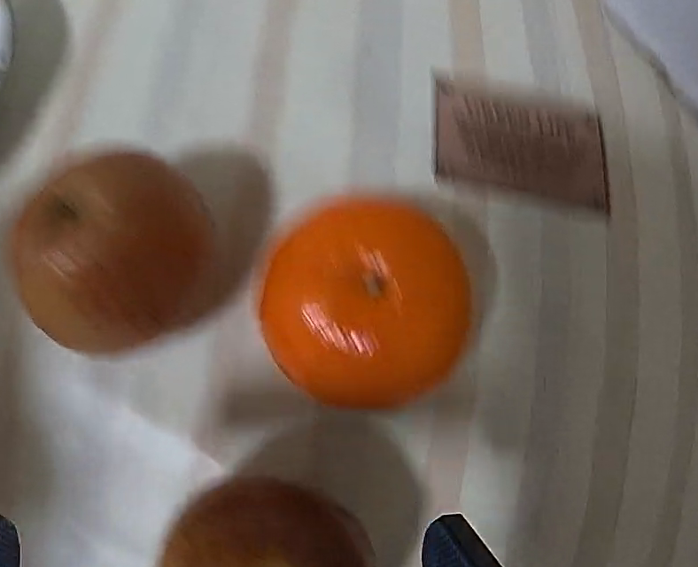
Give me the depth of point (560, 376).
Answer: 18.4 centimeters
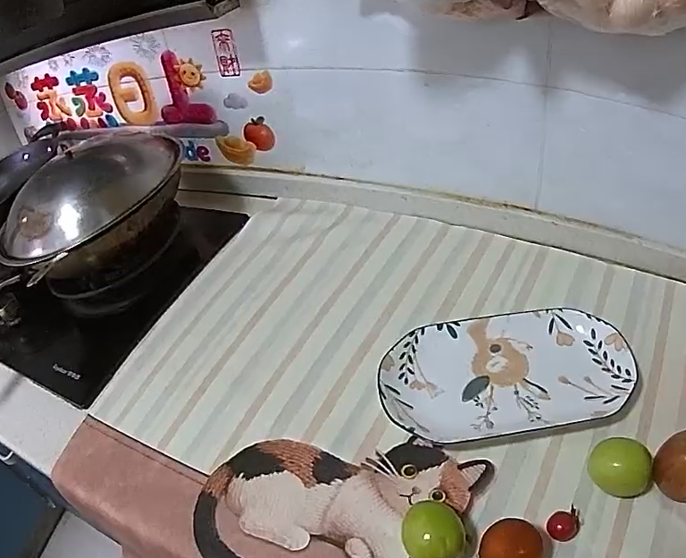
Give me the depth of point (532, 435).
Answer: 50.3 centimeters
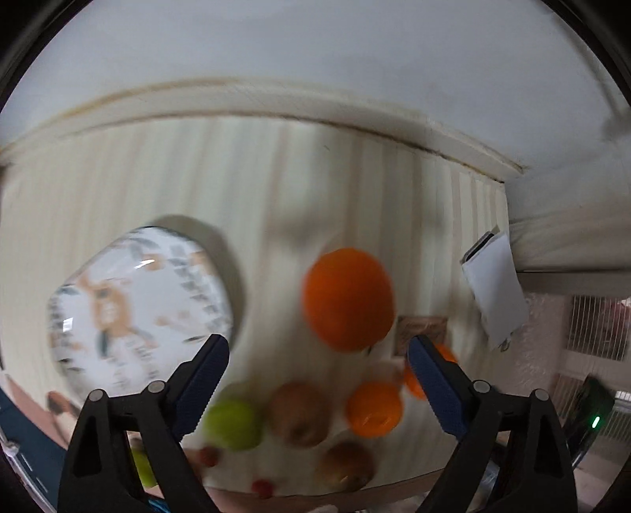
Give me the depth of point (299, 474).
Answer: 21.3 centimeters
